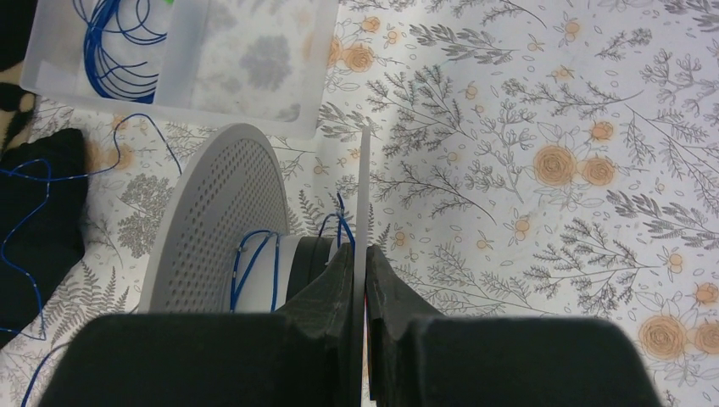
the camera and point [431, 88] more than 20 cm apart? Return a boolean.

True

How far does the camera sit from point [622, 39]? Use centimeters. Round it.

35 cm

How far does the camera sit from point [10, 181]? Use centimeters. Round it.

39 cm

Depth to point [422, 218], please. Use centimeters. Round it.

36 cm

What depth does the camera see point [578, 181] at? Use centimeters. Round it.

35 cm

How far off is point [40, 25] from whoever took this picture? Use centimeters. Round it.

37 cm

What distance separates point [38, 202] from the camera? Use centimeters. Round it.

38 cm

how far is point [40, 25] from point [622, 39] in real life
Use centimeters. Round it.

59 cm

